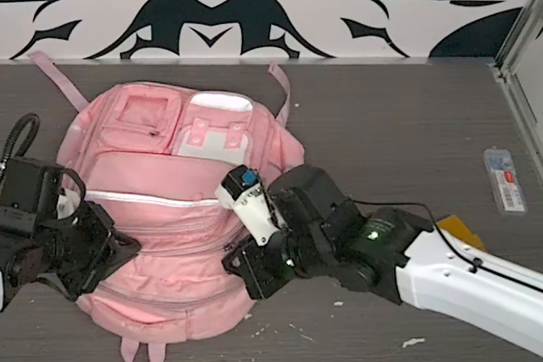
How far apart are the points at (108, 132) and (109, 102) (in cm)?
8.6
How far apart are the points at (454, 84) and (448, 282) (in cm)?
79.1
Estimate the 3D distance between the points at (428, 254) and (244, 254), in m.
0.218
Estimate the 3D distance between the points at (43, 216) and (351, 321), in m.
0.493
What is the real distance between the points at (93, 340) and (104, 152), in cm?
27.7
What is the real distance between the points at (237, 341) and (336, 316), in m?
0.150
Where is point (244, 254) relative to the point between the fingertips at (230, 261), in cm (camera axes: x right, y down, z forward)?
0.8, -3.1, -10.8
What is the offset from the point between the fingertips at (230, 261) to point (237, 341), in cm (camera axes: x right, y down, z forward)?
1.5, 12.8, 6.5
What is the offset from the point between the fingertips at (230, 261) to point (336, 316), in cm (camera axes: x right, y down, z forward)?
16.1, 10.0, 8.8
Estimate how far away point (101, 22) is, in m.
1.220
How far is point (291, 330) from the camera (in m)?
0.901
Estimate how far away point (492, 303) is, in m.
0.514
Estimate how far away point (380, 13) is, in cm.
121.6
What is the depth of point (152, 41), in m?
1.260
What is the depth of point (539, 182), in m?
1.075
